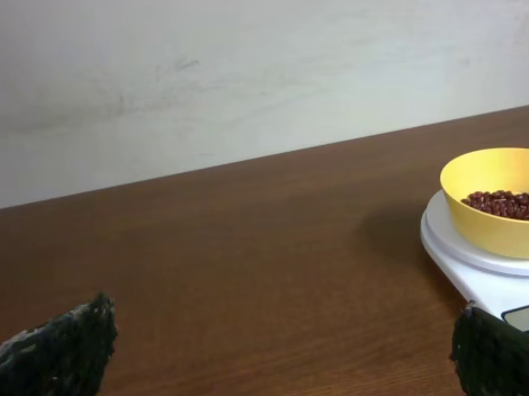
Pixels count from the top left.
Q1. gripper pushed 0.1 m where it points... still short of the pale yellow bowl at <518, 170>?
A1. Yes

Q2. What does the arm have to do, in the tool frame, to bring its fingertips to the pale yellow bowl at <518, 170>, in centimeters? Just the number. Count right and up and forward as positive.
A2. 22.7, -6.5, 26.3

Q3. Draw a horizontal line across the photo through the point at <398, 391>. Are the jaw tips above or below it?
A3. Above

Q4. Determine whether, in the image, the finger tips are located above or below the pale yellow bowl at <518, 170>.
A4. Below

